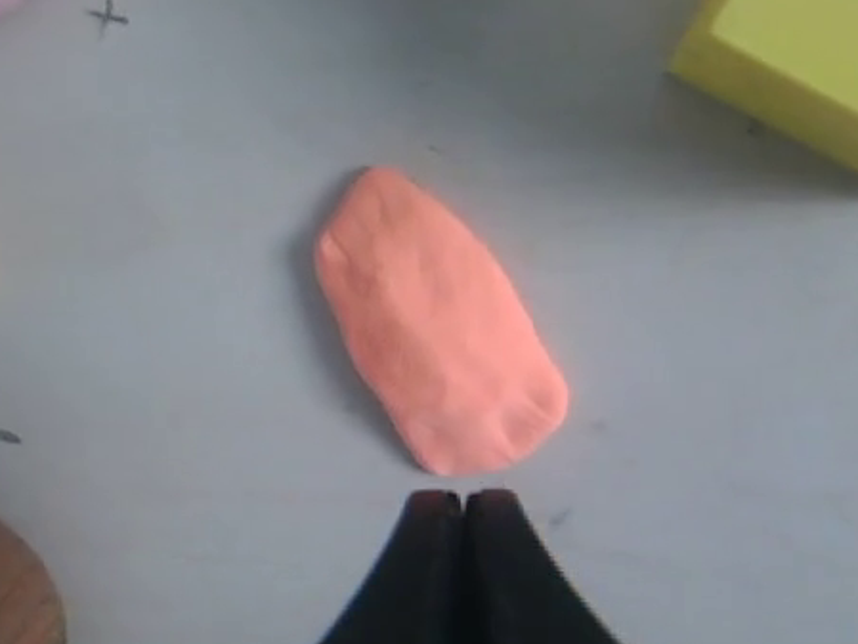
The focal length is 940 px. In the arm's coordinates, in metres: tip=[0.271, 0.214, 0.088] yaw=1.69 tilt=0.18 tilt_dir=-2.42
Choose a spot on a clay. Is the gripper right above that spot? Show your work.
Clay: pixel (432, 318)
Where the gripper would land: (498, 362)
Gap right in the image ≈ -0.015 m
Gap up in the image ≈ 0.010 m
Image right, in the arm's axes = (cos(yaw), sin(yaw)) = (cos(1.69), sin(1.69)) = (-0.119, 0.993)
Image up, in the arm's axes = (-sin(yaw), cos(yaw)) = (-0.993, -0.119)
Move = gap right · image right + gap up · image up = -0.015 · (-0.119, 0.993) + 0.010 · (-0.993, -0.119) = (-0.008, -0.016) m
Target = tip + move = (0.271, 0.214) + (-0.008, -0.016) = (0.263, 0.198) m
Length of the move = √((-0.008)² + (-0.016)²) = 0.018 m
Lined up (within 0.02 m)? 0.018 < 0.02, so yes
